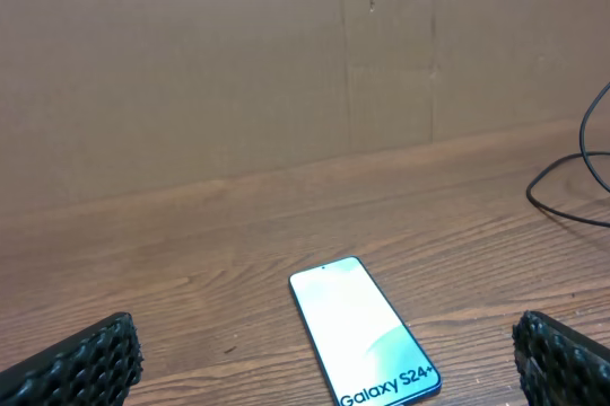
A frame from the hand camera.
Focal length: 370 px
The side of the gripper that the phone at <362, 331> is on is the right.
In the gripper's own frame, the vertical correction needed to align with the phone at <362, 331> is 14.9 cm down.
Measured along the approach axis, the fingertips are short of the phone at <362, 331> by 14.8 cm.
